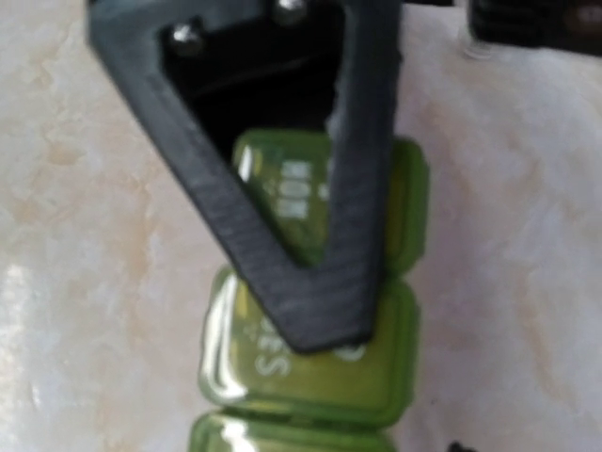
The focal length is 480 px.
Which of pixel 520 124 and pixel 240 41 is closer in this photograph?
pixel 240 41

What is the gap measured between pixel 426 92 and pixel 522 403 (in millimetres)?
196

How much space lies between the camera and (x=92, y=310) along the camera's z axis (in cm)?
19.8

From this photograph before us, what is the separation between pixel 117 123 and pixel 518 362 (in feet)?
0.79

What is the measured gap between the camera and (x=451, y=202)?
257mm

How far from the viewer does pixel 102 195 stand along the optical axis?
227 mm

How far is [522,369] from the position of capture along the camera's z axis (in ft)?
0.70

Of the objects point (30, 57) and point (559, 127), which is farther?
point (559, 127)

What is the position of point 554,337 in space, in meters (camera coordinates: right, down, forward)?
(0.132, 0.057, 0.224)

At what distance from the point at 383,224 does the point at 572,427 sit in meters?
0.19

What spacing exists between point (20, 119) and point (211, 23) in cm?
21.0

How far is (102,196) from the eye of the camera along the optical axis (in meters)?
0.23

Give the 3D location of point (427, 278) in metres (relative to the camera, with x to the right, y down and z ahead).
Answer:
(0.065, 0.026, 0.231)

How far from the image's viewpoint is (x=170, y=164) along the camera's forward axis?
86 mm

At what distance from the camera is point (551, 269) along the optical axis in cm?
24.5

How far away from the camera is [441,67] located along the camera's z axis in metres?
0.32

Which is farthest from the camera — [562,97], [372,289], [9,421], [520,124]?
[562,97]

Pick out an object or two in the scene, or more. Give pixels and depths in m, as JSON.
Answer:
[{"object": "containers", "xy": [376, 376], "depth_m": 0.085}]
